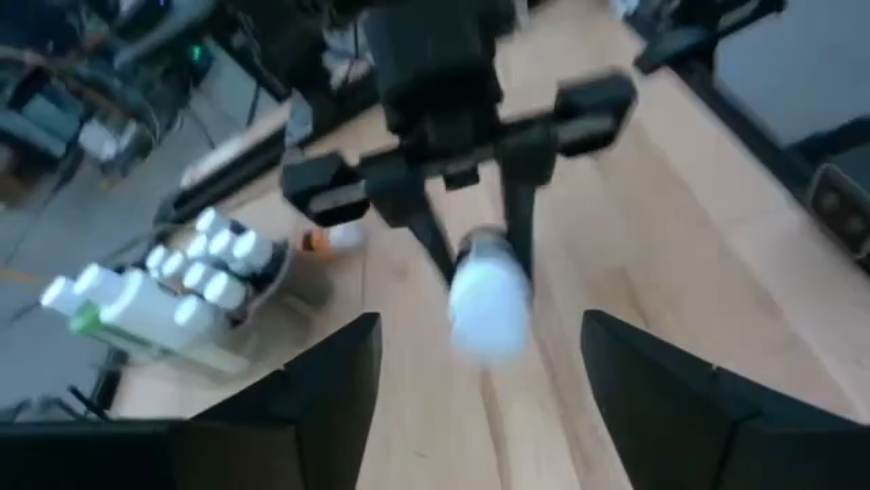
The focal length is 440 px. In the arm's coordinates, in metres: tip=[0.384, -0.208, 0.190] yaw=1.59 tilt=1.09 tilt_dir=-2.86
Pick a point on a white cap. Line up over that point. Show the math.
White cap: at (59, 300)
Where the gripper would land: (614, 482)
Offset right in the picture ≈ -0.380 m
Offset up in the picture ≈ 0.139 m
Picture right, in the arm's axes = (cos(yaw), sin(yaw)) = (cos(1.59), sin(1.59)) = (-0.019, 1.000)
Picture up, in the arm's axes = (-sin(yaw), cos(yaw)) = (-1.000, -0.019)
Move = offset right × picture right + offset up × picture up = -0.380 × (-0.019, 1.000) + 0.139 × (-1.000, -0.019) = (-0.132, -0.383) m
New position = tip + move = (0.384, -0.208) + (-0.132, -0.383) = (0.252, -0.591) m
Distance to move = √((-0.132)² + (-0.383)²) = 0.405 m
Lined up before moving (within 0.02 m)? 0.405 ≥ 0.02, so no
